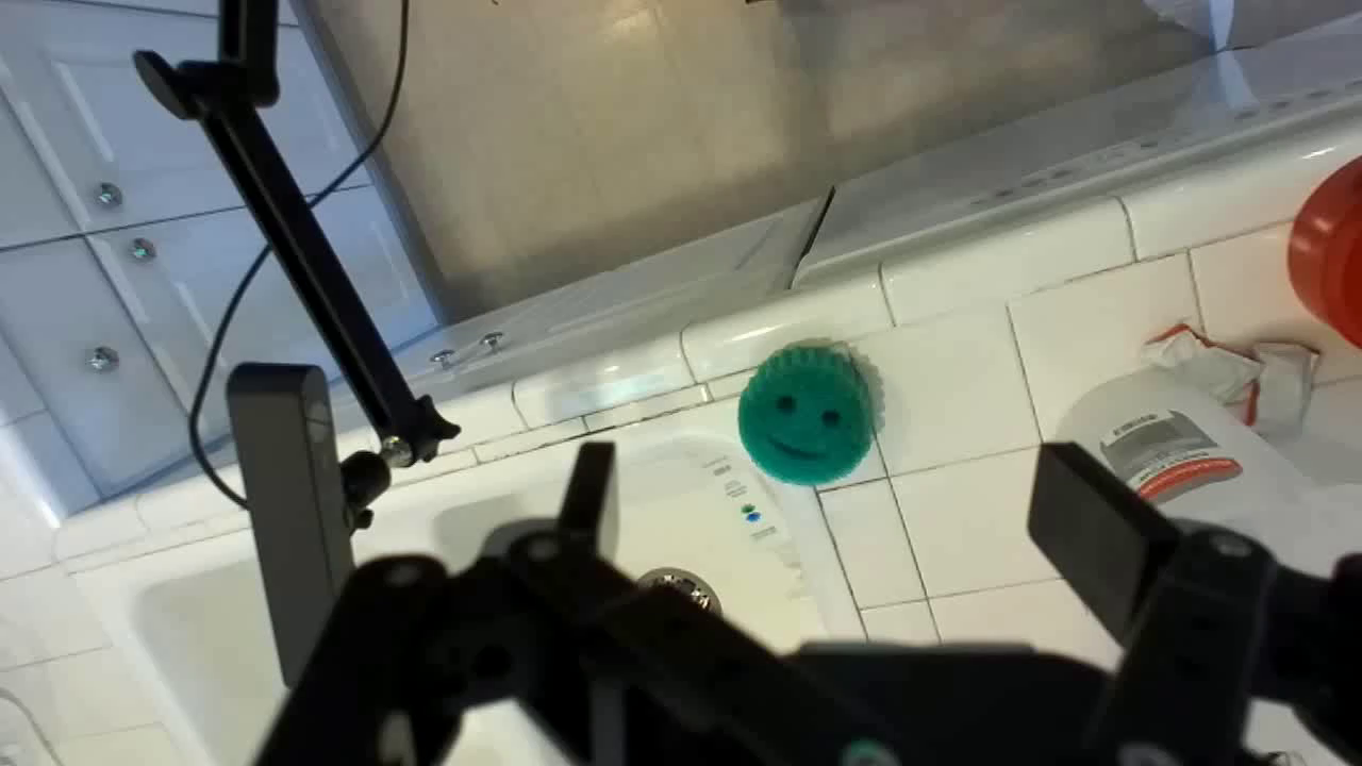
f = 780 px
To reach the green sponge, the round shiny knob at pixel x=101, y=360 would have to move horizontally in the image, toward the right.
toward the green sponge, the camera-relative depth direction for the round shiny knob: closer
